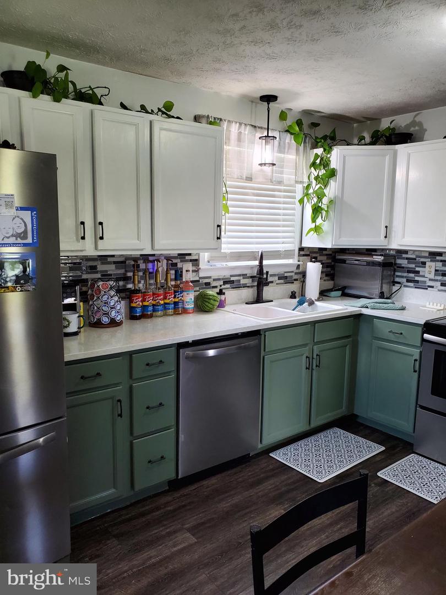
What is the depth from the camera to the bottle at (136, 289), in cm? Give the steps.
Opposite edges: (135, 260), (135, 320)
Physical size across the line of sight ≈ 37.3 cm
Apparent size = 320 - 260 = 60 px
Focal length ≈ 450 px
Depth = focal length × physical size / apparent size = 450 × 37.3 / 60 = 279.8 cm
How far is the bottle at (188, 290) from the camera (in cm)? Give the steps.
Opposite edges: (187, 266), (189, 314)
Physical size across the line of sight ≈ 32.0 cm
Apparent size = √((189 - 187)² + (314 - 266)²) = 48 px
Depth = focal length × physical size / apparent size = 450 × 32.0 / 48 = 300.0 cm
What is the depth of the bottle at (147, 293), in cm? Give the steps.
Opposite edges: (146, 260), (147, 318)
Physical size across the line of sight ≈ 37.2 cm
Apparent size = √((147 - 146)² + (318 - 260)²) = 58 px
Depth = focal length × physical size / apparent size = 450 × 37.2 / 58 = 288.6 cm
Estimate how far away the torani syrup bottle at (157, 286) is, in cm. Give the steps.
Opposite edges: (156, 260), (158, 317)
Physical size across the line of sight ≈ 36.8 cm
Apparent size = √((158 - 156)² + (317 - 260)²) = 57 px
Depth = focal length × physical size / apparent size = 450 × 36.8 / 57 = 290.5 cm
